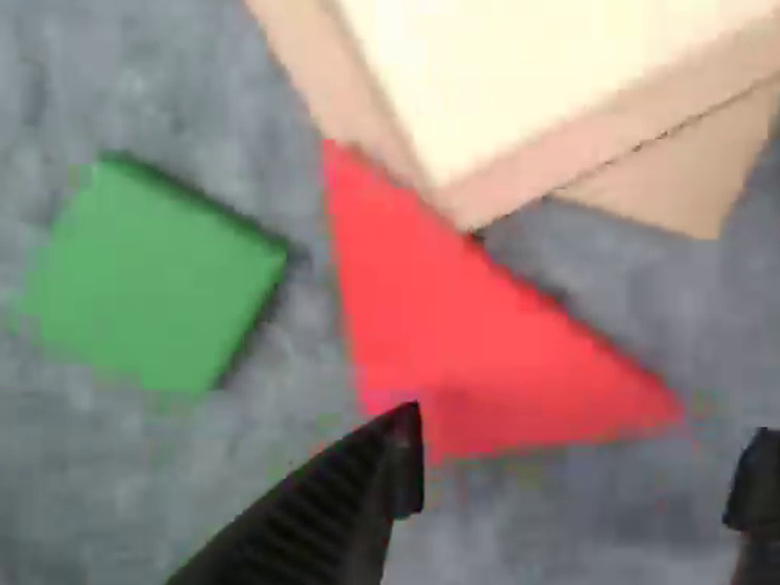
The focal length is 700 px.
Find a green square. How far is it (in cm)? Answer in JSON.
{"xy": [149, 283], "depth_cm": 12.2}
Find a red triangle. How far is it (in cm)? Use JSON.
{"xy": [504, 376], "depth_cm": 13.7}
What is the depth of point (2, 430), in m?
0.14
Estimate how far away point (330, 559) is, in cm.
9.0
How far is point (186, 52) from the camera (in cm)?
11.9
